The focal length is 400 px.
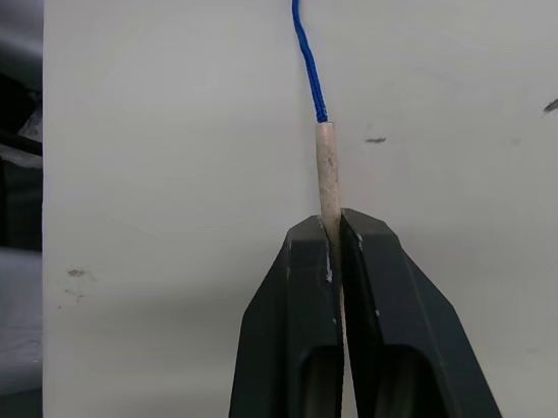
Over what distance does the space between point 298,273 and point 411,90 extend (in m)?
0.081

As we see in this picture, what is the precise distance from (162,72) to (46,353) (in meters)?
0.086

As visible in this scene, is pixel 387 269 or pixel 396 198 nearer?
pixel 387 269

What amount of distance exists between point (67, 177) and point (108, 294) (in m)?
0.037

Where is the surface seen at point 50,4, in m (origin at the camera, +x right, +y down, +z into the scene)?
(-0.076, -0.068, 0.132)

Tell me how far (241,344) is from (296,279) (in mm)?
14

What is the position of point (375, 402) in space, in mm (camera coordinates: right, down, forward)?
(16, 32, 66)

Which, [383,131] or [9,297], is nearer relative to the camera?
[383,131]

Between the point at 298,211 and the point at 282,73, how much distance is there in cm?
4.4

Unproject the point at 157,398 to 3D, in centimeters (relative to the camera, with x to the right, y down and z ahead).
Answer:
(-3.1, 4.8, 10.2)

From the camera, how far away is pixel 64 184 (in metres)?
0.117

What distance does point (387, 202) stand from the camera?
0.365 feet

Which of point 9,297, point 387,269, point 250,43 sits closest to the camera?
point 387,269

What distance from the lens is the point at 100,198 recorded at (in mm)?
117

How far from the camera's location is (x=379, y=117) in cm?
11.8

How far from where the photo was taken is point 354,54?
12.4 centimetres

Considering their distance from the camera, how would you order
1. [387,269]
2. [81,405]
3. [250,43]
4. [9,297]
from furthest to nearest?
[9,297] > [250,43] > [81,405] > [387,269]

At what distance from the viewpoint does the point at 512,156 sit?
0.385 feet

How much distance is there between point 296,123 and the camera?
0.390ft

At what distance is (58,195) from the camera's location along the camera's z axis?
116mm

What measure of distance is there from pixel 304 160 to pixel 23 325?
9.65 inches

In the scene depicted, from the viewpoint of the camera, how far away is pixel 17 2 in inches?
12.82
